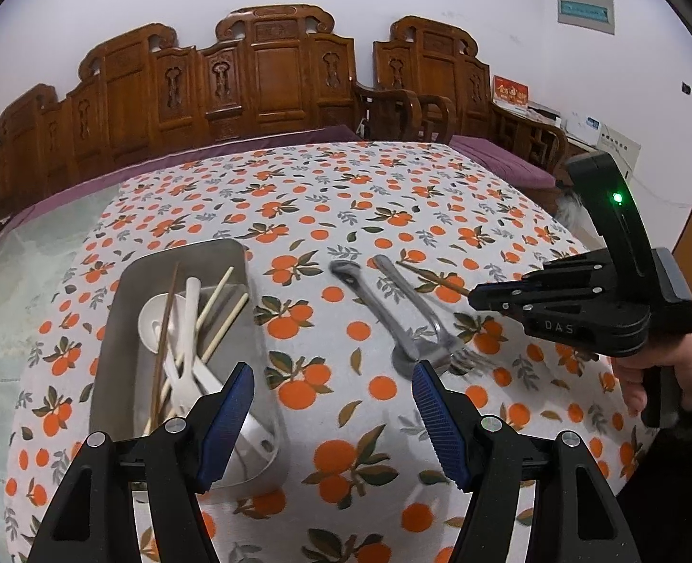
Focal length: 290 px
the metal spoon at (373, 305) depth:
27.4 centimeters
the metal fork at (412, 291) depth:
28.7 centimeters
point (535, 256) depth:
35.9 centimeters
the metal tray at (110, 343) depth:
16.6 centimeters
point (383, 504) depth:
14.5 centimeters
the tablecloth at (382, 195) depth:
44.8 centimeters
